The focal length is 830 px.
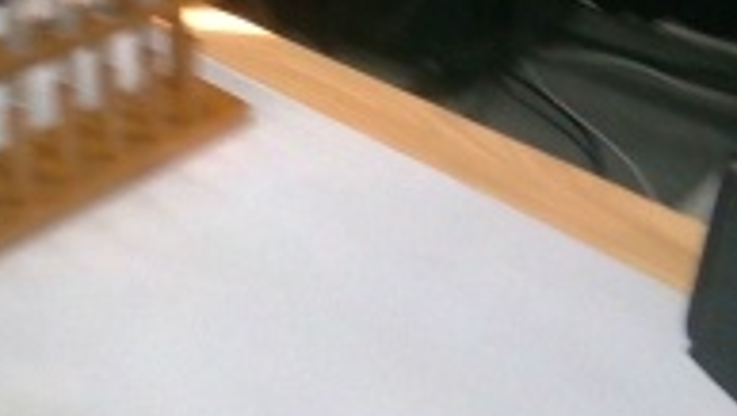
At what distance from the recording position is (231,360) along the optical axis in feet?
1.210

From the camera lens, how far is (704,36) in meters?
2.199

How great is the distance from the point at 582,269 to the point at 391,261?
0.317 feet

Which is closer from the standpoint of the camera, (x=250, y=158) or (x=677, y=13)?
(x=250, y=158)

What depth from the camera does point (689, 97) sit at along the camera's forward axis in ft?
6.505

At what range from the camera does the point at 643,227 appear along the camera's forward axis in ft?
1.723

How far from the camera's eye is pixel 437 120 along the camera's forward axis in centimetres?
59.6

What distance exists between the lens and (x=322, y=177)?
1.603 feet

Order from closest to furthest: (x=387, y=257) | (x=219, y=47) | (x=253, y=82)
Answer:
(x=387, y=257) < (x=253, y=82) < (x=219, y=47)

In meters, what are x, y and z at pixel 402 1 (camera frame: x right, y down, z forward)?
(0.063, -0.402, 1.633)

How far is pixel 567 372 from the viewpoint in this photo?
396 mm

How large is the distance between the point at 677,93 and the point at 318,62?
1.528 metres

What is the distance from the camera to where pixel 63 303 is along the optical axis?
379 mm

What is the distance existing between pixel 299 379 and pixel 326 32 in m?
1.395

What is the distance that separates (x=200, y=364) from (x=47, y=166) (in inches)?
6.04

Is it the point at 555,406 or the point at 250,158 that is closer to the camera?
the point at 555,406

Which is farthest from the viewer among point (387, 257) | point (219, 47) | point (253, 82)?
point (219, 47)

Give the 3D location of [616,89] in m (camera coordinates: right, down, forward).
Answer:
(0.537, -0.268, 1.970)

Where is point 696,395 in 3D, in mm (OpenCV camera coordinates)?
(136, 79, 398)

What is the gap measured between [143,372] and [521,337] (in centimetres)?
17.4

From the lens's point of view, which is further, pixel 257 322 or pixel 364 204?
pixel 364 204

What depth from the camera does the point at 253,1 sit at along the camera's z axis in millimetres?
1681

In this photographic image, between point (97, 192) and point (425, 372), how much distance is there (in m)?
0.194
